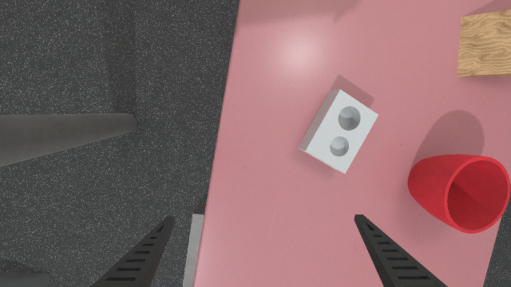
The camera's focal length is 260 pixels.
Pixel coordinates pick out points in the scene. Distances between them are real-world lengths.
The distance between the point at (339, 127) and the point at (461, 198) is 24 cm.
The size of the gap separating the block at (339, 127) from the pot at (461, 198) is 10 cm.
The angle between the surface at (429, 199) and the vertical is 6°.
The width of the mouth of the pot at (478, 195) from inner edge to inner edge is 9 cm.
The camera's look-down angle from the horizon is 77°.
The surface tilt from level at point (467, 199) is 79°.
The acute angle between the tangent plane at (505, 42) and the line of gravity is 52°.
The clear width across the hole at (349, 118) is 3 cm.
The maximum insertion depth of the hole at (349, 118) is 2 cm.
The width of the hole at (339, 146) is 3 cm.
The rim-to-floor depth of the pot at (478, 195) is 7 cm.
